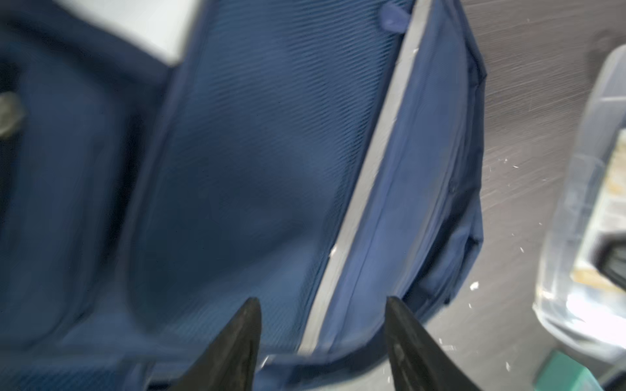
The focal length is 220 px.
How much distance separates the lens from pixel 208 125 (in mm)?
86

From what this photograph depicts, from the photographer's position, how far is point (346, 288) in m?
0.13

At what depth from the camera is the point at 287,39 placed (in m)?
0.09

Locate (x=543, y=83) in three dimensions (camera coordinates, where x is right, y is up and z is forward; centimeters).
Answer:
(28.8, 12.5, 28.2)

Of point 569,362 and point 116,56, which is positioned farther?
point 569,362

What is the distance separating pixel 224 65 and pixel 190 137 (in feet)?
0.10

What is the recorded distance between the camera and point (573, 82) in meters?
0.30

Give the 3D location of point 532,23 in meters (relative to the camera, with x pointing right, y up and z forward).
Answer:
(0.268, 0.194, 0.276)

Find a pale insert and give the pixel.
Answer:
[610, 189]

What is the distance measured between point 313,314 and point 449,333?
21.4cm

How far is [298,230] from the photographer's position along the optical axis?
0.376 ft

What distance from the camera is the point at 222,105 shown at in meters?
0.09

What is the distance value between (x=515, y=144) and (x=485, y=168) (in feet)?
0.18

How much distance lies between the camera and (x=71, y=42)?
0.230 feet

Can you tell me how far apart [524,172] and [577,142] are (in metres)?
0.11

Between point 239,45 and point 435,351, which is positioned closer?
point 435,351

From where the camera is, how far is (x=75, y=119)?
7.1 cm
